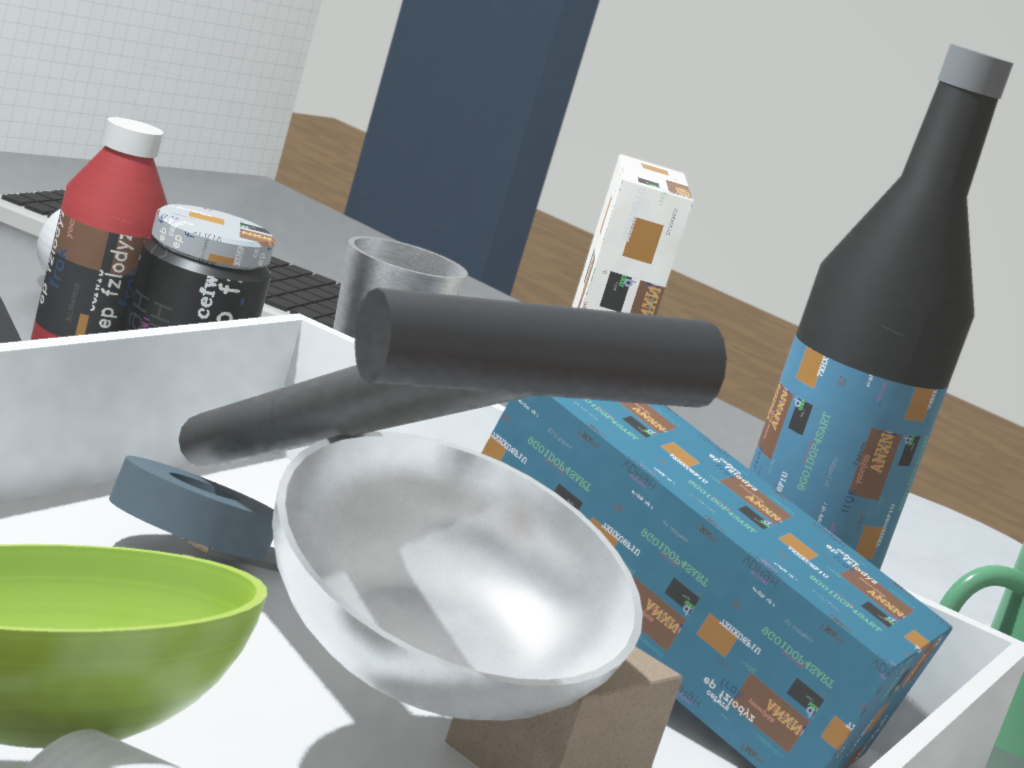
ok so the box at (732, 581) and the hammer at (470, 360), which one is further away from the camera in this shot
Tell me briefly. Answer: It would be the box.
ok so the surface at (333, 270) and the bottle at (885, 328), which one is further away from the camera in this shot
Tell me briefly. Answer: It would be the surface at (333, 270).
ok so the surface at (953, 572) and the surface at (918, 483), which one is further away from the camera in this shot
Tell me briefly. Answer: It would be the surface at (918, 483).
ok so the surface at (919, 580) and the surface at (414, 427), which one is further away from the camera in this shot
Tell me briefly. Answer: It would be the surface at (919, 580).
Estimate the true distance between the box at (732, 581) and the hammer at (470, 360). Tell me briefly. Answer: 0.262 m
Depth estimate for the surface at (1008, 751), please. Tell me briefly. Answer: It's roughly 0.867 m from the lens.
